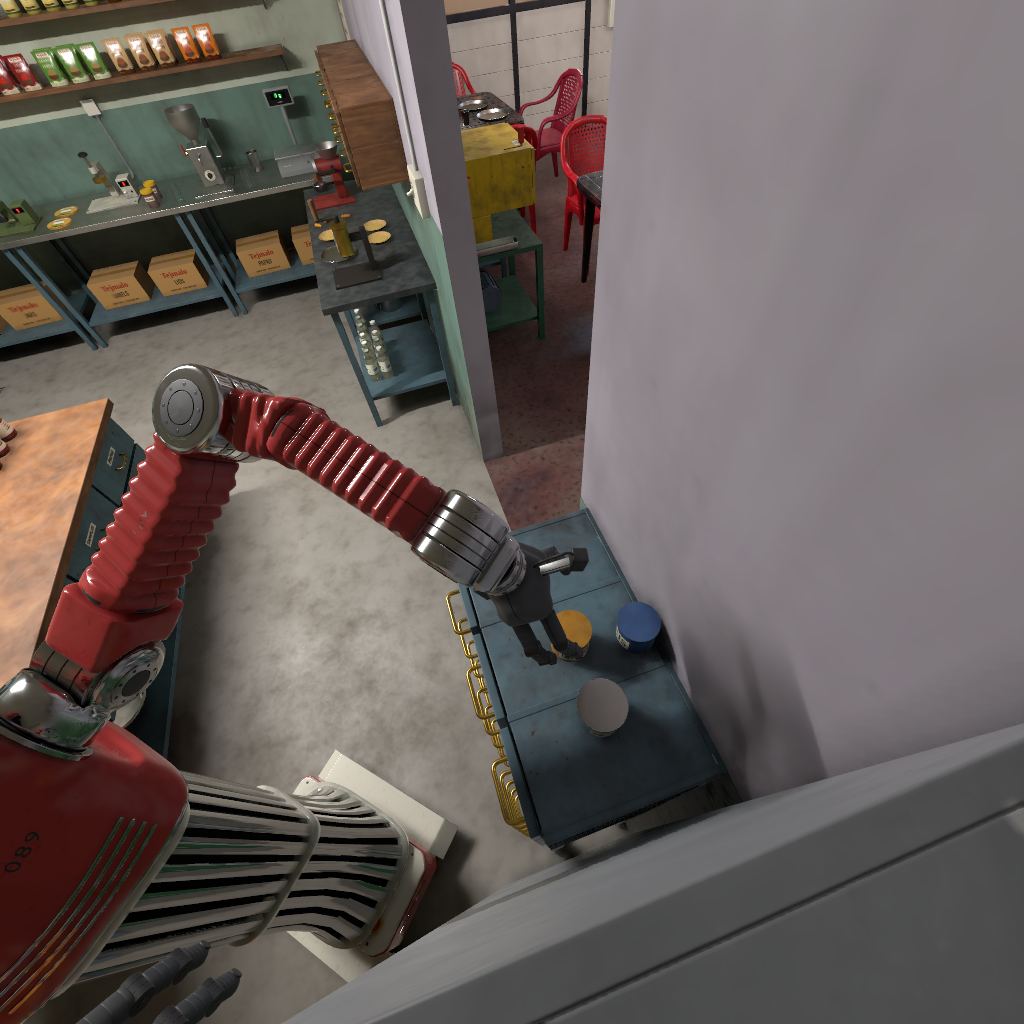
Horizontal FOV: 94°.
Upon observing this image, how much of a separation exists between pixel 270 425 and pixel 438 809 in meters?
1.750

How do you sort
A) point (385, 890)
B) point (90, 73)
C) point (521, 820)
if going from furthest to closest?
point (90, 73) → point (385, 890) → point (521, 820)

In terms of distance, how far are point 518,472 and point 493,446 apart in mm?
204

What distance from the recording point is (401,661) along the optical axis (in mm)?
2102

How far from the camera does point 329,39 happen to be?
10.772 feet

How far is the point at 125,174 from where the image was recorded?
331.5 cm

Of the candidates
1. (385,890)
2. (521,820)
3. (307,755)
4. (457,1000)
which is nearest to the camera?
(457,1000)

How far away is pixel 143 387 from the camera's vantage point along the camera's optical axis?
11.266 ft

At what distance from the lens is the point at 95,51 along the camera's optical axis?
2.915 metres

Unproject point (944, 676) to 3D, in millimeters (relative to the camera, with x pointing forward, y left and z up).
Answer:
(305, -278, -106)

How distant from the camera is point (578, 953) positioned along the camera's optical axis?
18.3 centimetres

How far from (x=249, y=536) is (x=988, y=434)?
286.9 cm

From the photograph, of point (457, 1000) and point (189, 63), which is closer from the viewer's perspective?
point (457, 1000)

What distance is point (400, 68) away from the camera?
155.6 cm

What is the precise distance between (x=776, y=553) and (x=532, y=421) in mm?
2568

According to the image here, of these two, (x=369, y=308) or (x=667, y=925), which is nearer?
(x=667, y=925)

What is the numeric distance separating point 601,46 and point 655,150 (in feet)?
22.404

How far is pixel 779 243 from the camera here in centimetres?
32.8

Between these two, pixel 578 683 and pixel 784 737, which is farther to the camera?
pixel 578 683

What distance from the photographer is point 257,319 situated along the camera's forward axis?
385.8 cm

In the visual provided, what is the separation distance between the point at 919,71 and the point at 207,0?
4606mm

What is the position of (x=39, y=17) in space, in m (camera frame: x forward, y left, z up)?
(2.725, 2.713, 2.840)

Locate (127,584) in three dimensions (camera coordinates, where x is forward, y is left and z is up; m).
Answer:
(0.541, 0.438, -0.083)
